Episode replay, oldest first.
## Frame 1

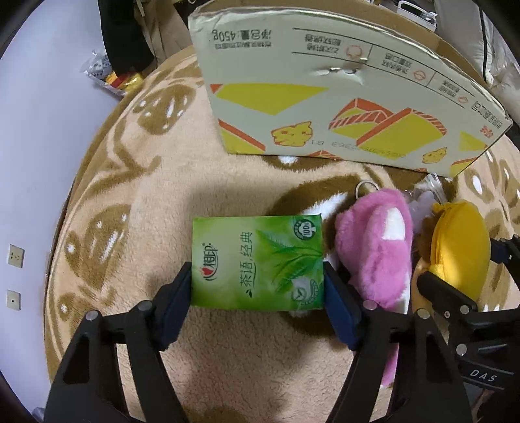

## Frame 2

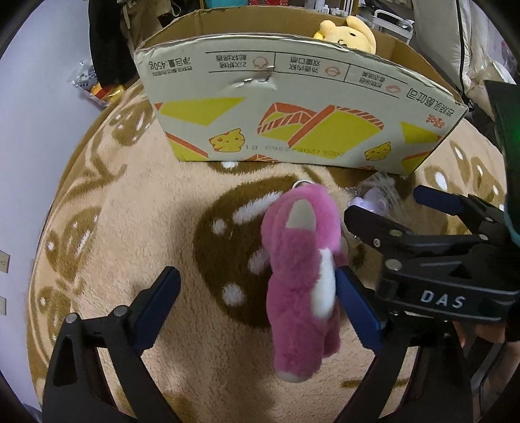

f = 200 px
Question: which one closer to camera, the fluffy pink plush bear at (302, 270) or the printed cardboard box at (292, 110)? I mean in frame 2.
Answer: fluffy pink plush bear

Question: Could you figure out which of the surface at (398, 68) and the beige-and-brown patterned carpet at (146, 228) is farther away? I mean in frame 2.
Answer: beige-and-brown patterned carpet at (146, 228)

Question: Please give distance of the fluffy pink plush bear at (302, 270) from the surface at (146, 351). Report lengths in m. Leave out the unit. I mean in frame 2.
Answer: 0.136

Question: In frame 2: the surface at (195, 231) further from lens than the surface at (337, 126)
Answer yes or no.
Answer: yes

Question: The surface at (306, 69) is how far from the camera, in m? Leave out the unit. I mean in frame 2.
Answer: 0.086

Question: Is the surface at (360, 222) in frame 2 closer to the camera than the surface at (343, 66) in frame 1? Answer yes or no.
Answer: no

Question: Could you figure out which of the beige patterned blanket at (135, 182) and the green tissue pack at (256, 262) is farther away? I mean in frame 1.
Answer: beige patterned blanket

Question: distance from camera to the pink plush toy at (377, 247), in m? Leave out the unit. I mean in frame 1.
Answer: 0.077

